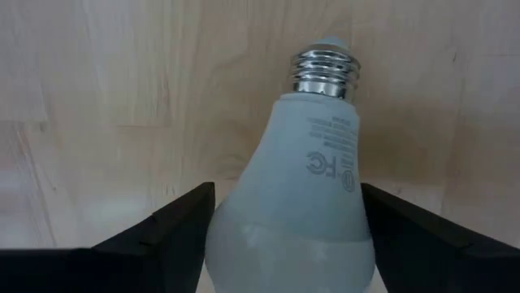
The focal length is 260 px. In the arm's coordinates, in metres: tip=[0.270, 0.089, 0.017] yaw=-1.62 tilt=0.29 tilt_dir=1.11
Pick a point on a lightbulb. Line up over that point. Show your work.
Lightbulb: at (301, 195)
Where the gripper would land: (286, 194)
Gap right in the image ~ 0.010 m
Gap up in the image ~ 0.014 m
Image right, in the arm's axes = (cos(yaw), sin(yaw)) = (cos(-1.62), sin(-1.62)) = (-0.049, -0.999)
Image up, in the arm's axes = (-sin(yaw), cos(yaw)) = (0.999, -0.049)
Move = gap right * image right + gap up * image up = 0.010 * (-0.049, -0.999) + 0.014 * (0.999, -0.049) = (0.013, -0.011) m
Target = tip + move = (0.270, 0.089) + (0.013, -0.011) = (0.283, 0.078) m
Distance to move = sqrt(0.013**2 + (-0.011)**2) = 0.017 m
Lined up to begin with (within 0.02 m)? 0.017 < 0.02, so yes
